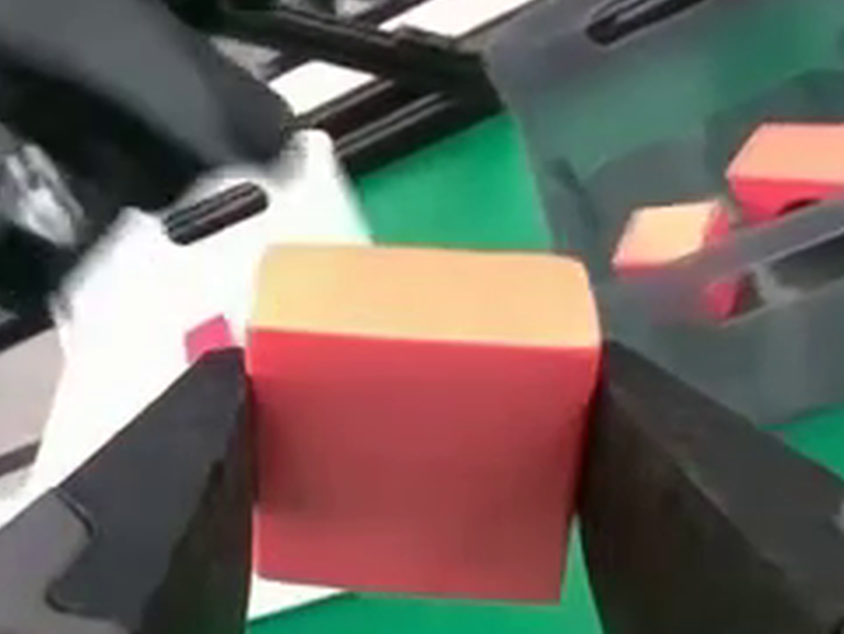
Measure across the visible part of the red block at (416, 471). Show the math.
Real span ~ 2.8 cm
Opposite edges: (410, 593), (427, 250)
Apparent span = sqrt((427 - 410)**2 + (593 - 250)**2) = 343 px
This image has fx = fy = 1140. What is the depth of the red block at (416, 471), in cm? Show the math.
Distance = focal length * real span / apparent span = 1140 * 2.8 / 343 = 9.3 cm
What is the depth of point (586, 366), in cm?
8.5
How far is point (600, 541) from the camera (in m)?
0.09
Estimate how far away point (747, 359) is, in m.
0.32
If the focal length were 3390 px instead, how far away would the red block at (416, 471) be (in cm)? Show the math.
Distance = focal length * real span / apparent span = 3390 * 2.8 / 343 = 27.7 cm
